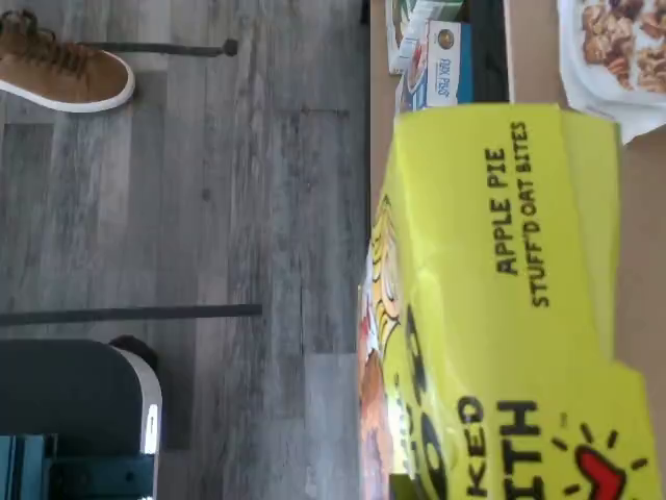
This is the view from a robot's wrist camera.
Between the shoe at <61, 68> and the point at <34, 472>, which is at greater depth?
The shoe at <61, 68>, I'd say.

How far off is the point at <461, 68> from the shoe at <61, 68>? [millimeters]
Estimated: 648 mm.

Is the point at <590, 52> nearer to the point the photo was taken from than the point at <129, 259>?
Yes

The point at <461, 68> vs the point at <255, 56>: is the first one nearer the camera?
Yes

So how far is the point at <590, 52> from the point at <255, 56>? [millimeters]
About 915 mm, straight-line.

Depth of the point at <231, 401> from the viewer? [millimeters]
Maybe 987 mm.

